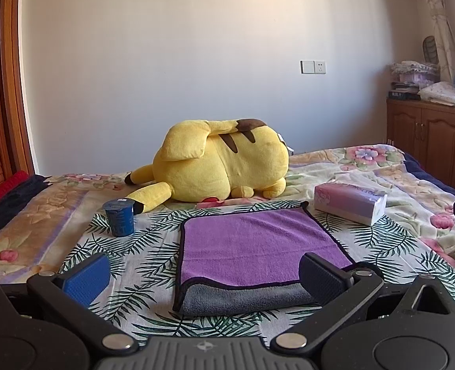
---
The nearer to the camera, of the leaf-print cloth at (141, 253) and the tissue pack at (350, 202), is the leaf-print cloth.
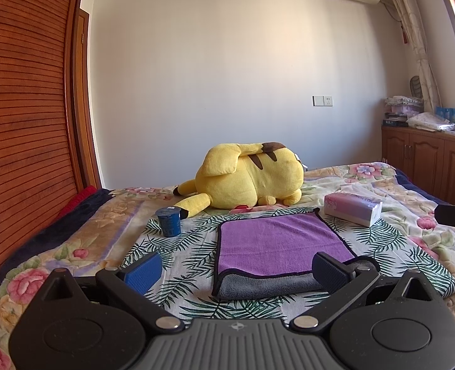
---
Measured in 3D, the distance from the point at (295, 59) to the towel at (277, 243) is 1594 mm.
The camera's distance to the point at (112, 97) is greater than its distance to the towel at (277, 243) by 1162 mm.
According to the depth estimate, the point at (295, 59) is 1571 mm from the camera.
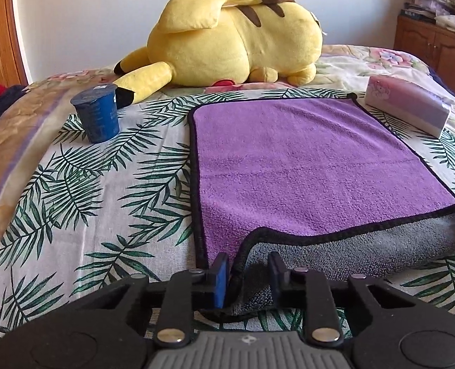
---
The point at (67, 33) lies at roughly 1140 mm from the camera.
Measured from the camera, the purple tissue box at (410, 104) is 336 mm away.
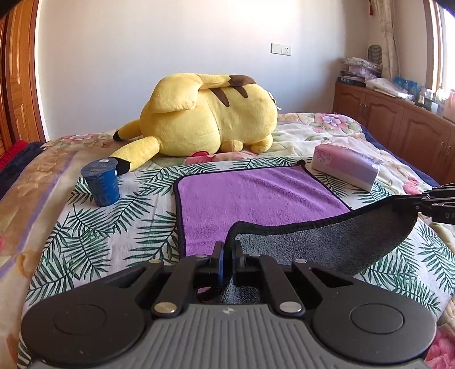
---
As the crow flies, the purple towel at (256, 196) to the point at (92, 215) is 271 mm.
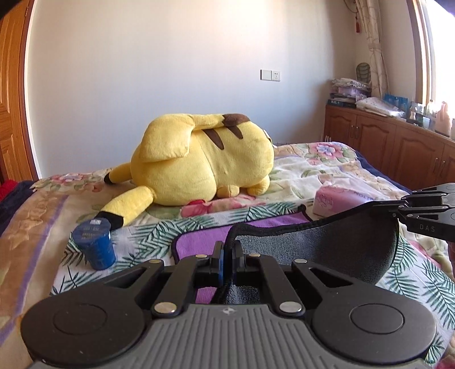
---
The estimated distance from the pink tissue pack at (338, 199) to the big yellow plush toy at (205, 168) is 307 mm.
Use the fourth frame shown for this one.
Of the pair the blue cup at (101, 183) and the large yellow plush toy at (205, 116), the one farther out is the large yellow plush toy.
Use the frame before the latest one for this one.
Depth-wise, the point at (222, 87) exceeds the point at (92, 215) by 225 mm.
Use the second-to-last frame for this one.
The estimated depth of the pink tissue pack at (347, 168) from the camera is 395 mm.
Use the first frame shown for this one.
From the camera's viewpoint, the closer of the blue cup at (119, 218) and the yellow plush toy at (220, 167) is the blue cup.
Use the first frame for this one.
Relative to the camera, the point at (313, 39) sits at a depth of 1639 mm.
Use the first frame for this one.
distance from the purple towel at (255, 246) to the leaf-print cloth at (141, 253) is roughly 204 mm
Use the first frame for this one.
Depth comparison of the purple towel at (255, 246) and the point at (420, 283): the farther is the purple towel at (255, 246).
